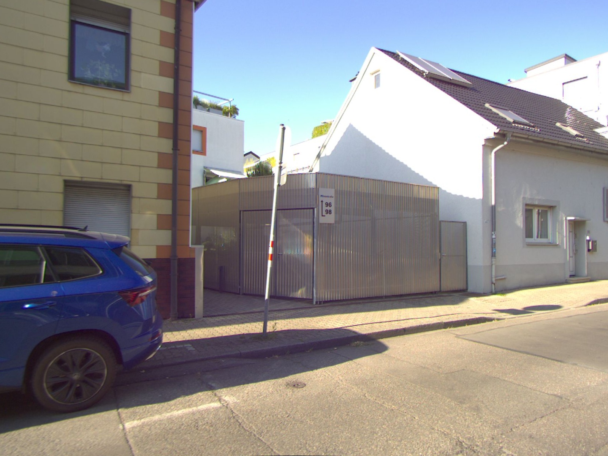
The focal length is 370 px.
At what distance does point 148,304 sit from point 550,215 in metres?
14.1

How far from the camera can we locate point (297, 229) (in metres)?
8.89

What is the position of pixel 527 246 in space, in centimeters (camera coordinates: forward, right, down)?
(1248, 735, 59)

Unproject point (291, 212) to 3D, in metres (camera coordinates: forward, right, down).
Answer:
(9.00, -0.31, -0.36)

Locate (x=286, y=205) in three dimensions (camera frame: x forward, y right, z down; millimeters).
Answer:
(9077, -433, -531)

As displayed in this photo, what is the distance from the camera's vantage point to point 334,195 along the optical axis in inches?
358

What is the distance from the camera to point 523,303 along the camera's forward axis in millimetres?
10298

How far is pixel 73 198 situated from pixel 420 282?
8554 millimetres

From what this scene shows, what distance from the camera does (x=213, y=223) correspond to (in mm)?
10596

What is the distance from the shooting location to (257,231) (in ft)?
30.7

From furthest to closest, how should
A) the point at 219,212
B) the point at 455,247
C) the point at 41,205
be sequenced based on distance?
the point at 455,247 → the point at 219,212 → the point at 41,205

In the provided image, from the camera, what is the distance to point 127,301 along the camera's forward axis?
3.60 metres

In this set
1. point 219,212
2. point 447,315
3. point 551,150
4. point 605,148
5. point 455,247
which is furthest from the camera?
point 605,148

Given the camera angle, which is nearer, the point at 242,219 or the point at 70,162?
the point at 70,162

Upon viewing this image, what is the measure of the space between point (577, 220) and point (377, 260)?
8.85 metres

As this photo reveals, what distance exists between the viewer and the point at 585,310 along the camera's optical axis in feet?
30.6

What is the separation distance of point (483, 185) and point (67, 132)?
10724mm

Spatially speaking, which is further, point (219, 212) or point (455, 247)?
point (455, 247)

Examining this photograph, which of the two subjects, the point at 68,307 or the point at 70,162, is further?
the point at 70,162

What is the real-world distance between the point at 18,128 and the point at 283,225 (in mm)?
5371

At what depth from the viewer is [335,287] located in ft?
29.7

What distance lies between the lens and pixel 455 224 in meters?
11.9

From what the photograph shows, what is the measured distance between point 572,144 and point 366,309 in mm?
10088
